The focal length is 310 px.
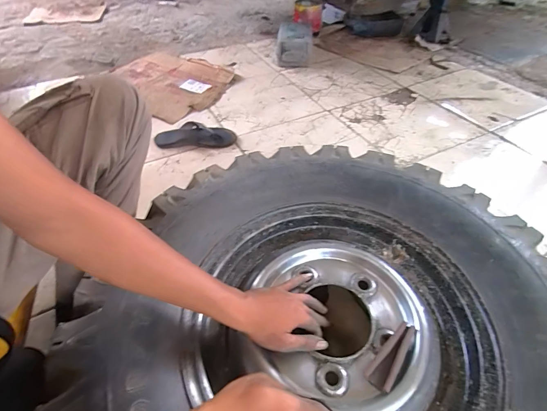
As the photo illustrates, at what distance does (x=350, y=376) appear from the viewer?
1.400ft

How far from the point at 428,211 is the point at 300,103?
78.0 centimetres

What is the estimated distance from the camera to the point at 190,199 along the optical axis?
0.572 m

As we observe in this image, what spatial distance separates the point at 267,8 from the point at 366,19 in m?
0.663

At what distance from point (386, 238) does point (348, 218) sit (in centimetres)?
7.9

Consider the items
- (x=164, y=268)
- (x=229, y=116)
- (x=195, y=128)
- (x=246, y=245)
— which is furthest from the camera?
(x=229, y=116)

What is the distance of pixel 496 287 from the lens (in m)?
0.459

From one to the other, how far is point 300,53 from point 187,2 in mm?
1078

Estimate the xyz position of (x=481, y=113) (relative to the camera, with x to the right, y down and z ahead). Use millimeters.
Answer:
(713, -316, 1067)

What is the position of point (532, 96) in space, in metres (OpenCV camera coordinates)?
(0.916, -0.385, 1.100)

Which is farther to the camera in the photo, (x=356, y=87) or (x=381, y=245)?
(x=356, y=87)

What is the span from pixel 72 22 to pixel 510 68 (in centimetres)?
211.6

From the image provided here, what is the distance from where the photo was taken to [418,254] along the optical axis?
53.9 centimetres

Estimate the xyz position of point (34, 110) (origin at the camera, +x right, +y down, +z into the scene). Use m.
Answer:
(-0.311, -0.123, 0.405)

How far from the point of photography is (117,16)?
1.741 meters

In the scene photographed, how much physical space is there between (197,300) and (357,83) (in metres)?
1.177

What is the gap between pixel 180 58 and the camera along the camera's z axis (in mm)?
1429

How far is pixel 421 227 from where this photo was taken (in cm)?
54.9

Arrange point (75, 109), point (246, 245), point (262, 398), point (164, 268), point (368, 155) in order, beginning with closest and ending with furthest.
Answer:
point (262, 398), point (164, 268), point (75, 109), point (246, 245), point (368, 155)

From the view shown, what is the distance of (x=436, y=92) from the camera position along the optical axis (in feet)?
3.942

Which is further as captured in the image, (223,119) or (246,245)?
(223,119)

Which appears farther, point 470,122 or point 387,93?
point 387,93

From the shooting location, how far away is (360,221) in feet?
1.939
